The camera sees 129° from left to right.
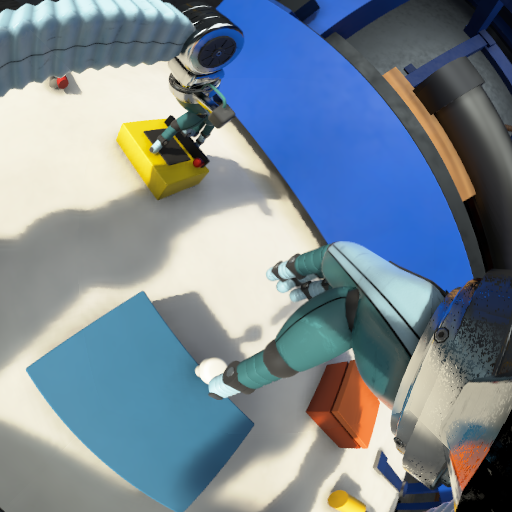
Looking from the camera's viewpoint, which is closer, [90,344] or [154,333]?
[90,344]

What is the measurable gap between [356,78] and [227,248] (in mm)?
413

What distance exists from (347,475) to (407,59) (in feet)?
13.079

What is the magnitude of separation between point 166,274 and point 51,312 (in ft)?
0.499

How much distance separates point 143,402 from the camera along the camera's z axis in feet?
0.462

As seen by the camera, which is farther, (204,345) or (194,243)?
(194,243)

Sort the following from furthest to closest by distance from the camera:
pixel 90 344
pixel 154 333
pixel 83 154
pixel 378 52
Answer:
pixel 378 52
pixel 83 154
pixel 154 333
pixel 90 344

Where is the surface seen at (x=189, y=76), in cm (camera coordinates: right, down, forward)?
(-7.0, -18.8, 17.9)

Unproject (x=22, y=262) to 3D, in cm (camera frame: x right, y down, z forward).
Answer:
(-24.7, 0.7, 14.9)

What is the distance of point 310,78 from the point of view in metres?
0.358

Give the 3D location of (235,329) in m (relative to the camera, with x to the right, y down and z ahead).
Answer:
(-0.029, 0.105, 0.311)

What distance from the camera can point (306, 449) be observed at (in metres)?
0.285

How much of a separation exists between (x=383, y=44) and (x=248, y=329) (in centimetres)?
387.5

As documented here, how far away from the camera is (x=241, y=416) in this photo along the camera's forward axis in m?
0.190

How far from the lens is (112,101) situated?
0.310 meters

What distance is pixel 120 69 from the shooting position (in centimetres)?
35.5

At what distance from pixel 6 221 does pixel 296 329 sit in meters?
0.311

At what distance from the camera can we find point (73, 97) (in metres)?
0.247

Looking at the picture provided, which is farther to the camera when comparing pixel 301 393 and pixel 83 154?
pixel 301 393

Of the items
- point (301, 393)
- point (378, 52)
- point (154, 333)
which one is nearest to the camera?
point (154, 333)

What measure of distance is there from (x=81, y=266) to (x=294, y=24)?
0.596 meters

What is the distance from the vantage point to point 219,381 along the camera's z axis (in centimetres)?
10.6

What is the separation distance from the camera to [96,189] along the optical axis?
0.244 metres
